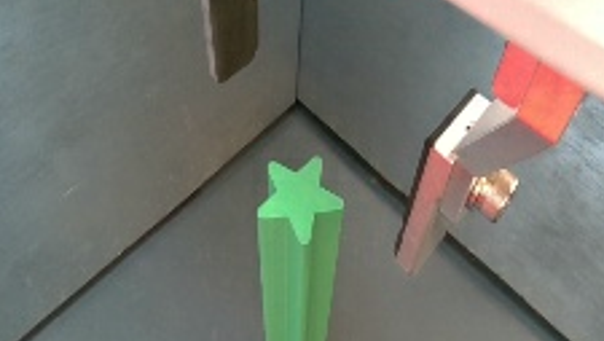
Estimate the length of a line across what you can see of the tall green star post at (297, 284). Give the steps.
Physical size: about 3.6 cm
Edges: (261, 284), (334, 284)
Size in the image = 334 - 261 = 73 px
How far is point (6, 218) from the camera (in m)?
0.288
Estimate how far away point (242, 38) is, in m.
0.136
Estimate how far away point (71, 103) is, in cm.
30.7
